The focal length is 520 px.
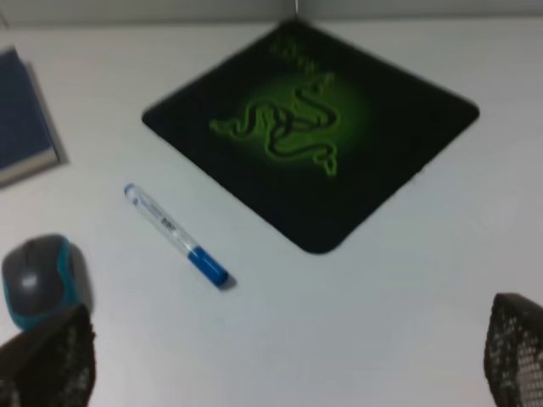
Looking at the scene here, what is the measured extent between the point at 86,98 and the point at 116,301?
27.6 cm

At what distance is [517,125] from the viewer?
527 millimetres

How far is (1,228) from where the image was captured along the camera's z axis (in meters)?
0.493

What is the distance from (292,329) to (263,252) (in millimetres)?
76

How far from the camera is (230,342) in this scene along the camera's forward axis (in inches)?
16.03

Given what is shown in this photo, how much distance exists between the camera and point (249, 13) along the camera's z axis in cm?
66.9

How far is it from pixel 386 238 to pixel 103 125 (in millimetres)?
330

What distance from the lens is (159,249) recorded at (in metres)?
0.465

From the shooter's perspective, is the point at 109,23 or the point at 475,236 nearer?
the point at 475,236

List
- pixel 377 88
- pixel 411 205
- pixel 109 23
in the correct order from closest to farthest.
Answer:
pixel 411 205 < pixel 377 88 < pixel 109 23

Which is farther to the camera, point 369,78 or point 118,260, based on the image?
point 369,78

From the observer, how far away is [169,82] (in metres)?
0.611

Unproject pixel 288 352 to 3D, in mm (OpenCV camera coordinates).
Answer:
(12, 114, 398)

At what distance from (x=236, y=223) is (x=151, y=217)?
0.253 ft

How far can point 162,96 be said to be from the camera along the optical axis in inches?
23.50

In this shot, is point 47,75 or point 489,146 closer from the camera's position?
point 489,146

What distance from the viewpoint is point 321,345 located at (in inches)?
15.73

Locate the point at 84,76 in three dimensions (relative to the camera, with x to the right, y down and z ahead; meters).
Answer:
(-0.228, -0.154, 0.628)

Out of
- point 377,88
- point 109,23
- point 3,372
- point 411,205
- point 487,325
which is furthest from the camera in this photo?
point 109,23

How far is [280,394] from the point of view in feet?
1.245

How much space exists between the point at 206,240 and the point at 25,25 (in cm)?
45.4

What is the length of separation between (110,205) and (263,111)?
191 mm

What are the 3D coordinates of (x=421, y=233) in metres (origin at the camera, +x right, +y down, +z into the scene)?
(0.130, 0.026, 0.456)
